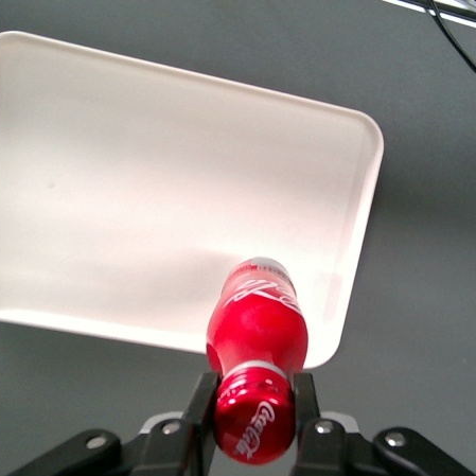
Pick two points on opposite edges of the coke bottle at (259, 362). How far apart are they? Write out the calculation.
Actual span ≈ 4.3 cm
Opposite edges: (209, 362), (304, 362)
Apparent span = 304 - 209 = 95 px
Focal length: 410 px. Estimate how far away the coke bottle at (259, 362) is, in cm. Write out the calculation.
Depth = focal length × actual span / apparent span = 410 × 4.3 / 95 = 18.6 cm
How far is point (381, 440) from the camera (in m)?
0.10
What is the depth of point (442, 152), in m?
0.43
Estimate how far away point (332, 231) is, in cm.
42.9
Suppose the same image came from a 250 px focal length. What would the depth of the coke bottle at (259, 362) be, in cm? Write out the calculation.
Depth = focal length × actual span / apparent span = 250 × 4.3 / 95 = 11.3 cm
